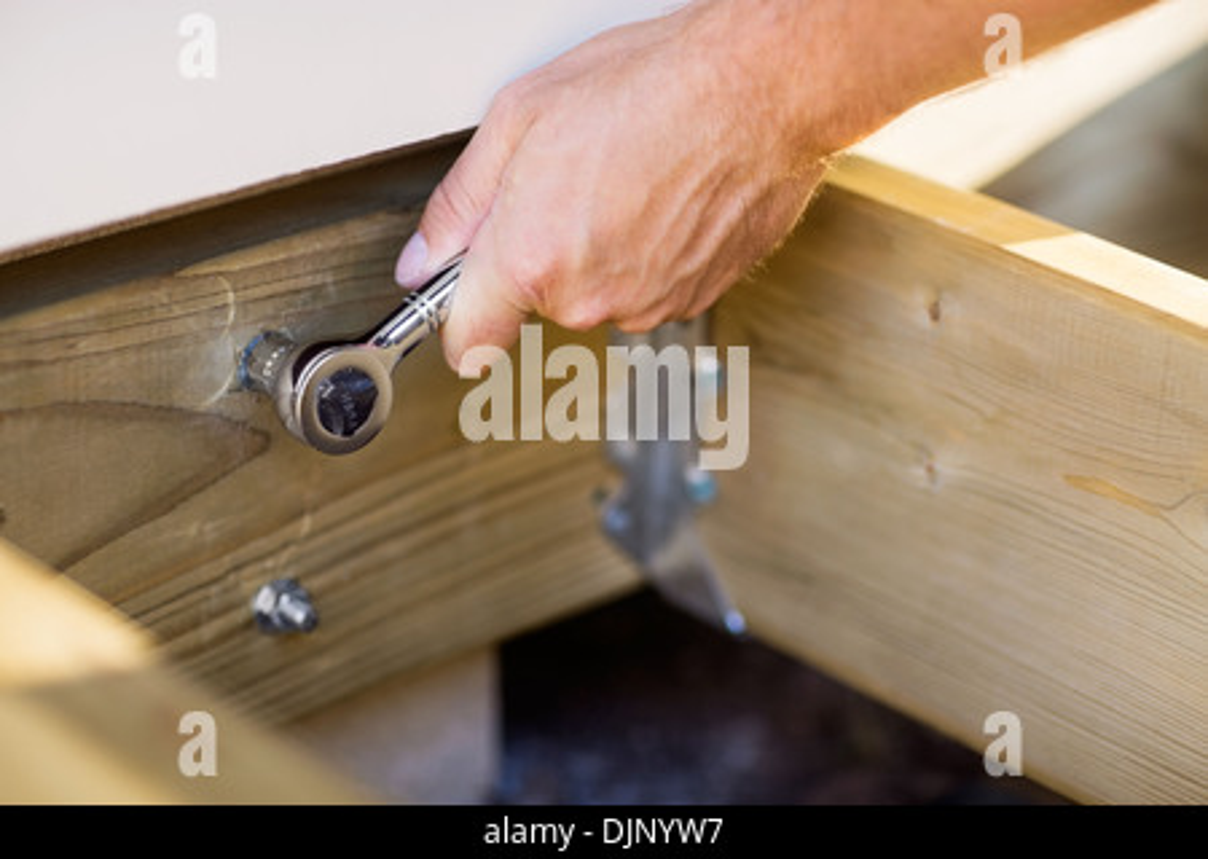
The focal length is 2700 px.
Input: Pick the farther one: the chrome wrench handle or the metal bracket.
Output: metal bracket
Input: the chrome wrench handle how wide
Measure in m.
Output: 0.035
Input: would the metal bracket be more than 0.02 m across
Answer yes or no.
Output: Yes.
